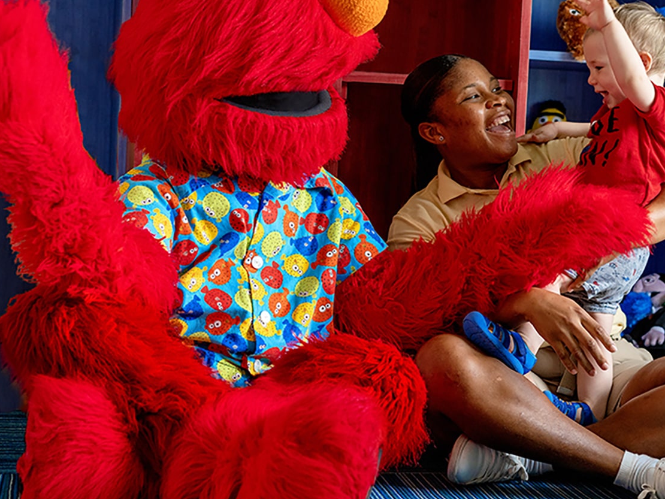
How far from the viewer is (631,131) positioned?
168 centimetres

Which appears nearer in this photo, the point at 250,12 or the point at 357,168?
the point at 250,12

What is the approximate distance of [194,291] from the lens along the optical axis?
53.1 inches

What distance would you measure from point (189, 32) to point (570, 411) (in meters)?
0.93

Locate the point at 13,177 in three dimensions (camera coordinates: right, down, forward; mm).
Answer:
(-390, -88, 1126)

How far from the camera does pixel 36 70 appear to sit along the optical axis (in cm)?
112

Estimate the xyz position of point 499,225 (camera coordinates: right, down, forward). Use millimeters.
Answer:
(260, -37, 1418)

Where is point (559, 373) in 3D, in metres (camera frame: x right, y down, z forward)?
(0.44, 0.24, 1.76)

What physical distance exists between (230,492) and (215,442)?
66 millimetres

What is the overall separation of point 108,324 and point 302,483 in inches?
13.8

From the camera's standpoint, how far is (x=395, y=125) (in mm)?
2172

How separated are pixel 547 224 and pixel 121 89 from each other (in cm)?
67

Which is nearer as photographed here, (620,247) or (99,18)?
(620,247)

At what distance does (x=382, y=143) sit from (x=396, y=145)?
0.11 ft

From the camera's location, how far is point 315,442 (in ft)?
3.44

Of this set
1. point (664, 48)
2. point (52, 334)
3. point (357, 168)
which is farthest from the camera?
point (357, 168)

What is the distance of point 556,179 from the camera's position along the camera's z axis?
4.72 feet

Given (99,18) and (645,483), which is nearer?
(645,483)

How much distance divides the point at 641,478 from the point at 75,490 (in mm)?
868

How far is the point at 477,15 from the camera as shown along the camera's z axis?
7.23 ft

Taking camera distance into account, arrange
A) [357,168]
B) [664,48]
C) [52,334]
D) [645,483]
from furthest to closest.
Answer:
[357,168] → [664,48] → [645,483] → [52,334]

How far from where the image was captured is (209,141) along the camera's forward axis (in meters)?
1.31

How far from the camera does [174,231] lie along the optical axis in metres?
1.35
